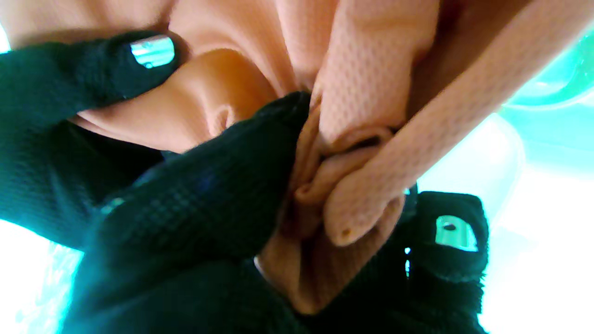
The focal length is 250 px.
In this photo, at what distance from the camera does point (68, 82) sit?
99mm

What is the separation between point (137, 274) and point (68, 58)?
0.328 feet

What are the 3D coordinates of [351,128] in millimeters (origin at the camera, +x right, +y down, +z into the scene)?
(14, -12, 71)

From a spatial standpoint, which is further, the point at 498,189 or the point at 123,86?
the point at 498,189

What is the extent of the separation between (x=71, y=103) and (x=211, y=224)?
9.3 cm

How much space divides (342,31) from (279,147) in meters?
0.04

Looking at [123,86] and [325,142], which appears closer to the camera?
[325,142]

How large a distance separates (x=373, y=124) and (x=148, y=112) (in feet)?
0.33

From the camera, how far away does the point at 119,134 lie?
0.386ft

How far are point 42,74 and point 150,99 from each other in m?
0.04

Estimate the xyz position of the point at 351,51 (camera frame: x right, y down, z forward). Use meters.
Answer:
(0.013, -0.031, 0.066)

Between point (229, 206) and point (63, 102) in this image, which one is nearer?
point (229, 206)

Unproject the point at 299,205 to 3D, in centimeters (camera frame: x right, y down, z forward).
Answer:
(0.0, 1.0, 7.6)

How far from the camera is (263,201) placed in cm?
7.0

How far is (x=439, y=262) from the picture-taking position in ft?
0.24

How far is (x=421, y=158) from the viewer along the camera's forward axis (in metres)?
0.06

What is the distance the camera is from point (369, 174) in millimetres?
66

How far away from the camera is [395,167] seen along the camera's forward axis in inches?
2.50

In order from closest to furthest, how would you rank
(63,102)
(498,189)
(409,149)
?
1. (409,149)
2. (63,102)
3. (498,189)

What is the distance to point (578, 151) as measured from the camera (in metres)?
0.22

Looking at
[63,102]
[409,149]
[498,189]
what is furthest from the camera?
[498,189]

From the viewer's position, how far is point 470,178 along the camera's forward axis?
0.767ft

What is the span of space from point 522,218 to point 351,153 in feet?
0.83
